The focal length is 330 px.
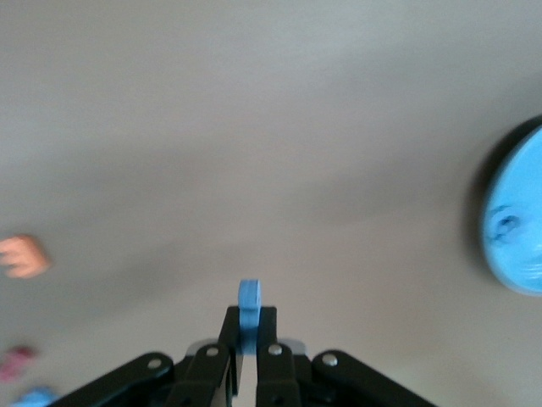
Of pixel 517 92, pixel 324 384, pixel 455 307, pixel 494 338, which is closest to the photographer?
pixel 324 384

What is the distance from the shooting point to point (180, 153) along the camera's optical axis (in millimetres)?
262

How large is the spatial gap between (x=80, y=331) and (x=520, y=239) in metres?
0.441

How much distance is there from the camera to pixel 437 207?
318 mm

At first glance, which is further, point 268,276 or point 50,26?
point 268,276

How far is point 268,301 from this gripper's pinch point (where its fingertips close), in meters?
0.155

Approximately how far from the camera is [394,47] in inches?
10.54

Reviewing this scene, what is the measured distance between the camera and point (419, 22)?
26.5 centimetres

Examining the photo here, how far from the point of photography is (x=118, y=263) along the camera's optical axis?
278mm

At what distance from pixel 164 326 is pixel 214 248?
0.296 ft

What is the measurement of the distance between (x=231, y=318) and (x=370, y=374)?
65 mm

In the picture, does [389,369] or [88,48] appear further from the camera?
[389,369]

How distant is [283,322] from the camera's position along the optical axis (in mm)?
325

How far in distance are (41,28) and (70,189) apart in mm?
113

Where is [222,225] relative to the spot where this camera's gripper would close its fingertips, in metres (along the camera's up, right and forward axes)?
(0.041, -0.033, 0.121)

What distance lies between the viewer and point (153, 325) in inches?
11.84

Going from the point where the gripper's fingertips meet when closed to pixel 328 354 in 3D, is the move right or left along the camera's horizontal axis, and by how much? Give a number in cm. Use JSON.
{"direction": "right", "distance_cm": 2.9}

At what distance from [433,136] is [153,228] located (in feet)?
0.854

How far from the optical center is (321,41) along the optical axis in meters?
0.256

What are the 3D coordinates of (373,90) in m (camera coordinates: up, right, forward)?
(0.096, 0.085, 0.275)

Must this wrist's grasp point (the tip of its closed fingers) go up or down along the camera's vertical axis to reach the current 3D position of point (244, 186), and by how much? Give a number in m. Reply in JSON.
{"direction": "up", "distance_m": 0.075}

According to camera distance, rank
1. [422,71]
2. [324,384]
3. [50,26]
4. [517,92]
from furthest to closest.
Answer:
1. [517,92]
2. [422,71]
3. [50,26]
4. [324,384]

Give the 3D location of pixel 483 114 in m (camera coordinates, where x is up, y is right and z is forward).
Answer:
(0.084, 0.194, 0.299)

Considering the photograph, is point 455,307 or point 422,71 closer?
point 422,71

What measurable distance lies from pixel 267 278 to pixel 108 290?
0.140 metres

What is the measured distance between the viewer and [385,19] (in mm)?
260

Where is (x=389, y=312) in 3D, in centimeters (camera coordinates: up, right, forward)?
(-11.4, 12.3, 34.5)
